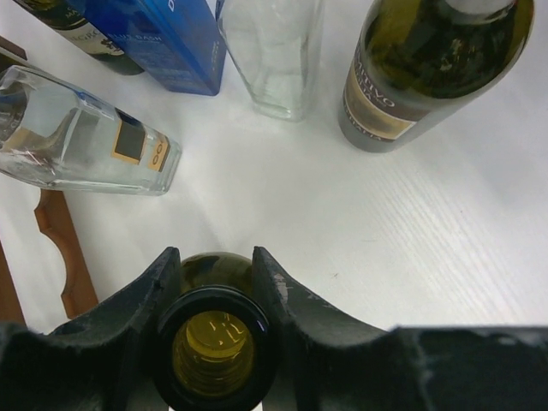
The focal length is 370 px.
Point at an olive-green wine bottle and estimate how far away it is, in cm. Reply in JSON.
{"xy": [440, 47], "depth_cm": 16.3}
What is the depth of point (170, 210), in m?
0.406
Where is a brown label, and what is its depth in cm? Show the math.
Location: (379, 117)
Endpoints: (348, 80), (405, 131)
Span in pixels = sqrt((405 - 348)^2 + (131 - 80)^2) = 76 px
Actual span ≈ 5.1 cm
Depth = focal length * actual span / span in pixels = 370 * 5.1 / 76 = 24.8 cm
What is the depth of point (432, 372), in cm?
3.2
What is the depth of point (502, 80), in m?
0.335
